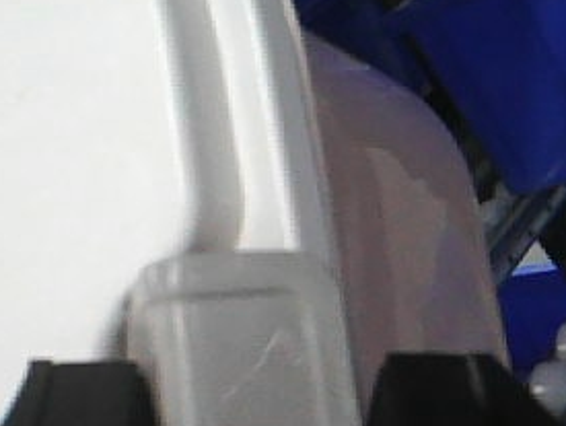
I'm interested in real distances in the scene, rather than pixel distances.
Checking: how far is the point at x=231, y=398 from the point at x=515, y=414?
0.03 metres
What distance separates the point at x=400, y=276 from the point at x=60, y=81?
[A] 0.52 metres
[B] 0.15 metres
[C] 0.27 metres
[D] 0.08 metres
[D] 0.08 metres
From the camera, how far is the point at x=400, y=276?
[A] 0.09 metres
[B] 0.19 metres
[B] 0.19 metres
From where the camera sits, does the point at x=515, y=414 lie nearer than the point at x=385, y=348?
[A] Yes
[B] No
[A] Yes
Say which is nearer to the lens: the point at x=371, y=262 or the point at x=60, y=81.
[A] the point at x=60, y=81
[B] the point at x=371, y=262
[A] the point at x=60, y=81
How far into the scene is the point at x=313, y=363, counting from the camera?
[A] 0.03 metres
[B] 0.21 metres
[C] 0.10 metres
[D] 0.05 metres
[C] 0.10 metres
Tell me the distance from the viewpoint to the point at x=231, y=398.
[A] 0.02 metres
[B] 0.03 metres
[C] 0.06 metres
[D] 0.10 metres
[D] 0.10 metres
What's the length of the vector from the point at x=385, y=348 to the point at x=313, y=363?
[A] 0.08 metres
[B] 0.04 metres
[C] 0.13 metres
[A] 0.08 metres
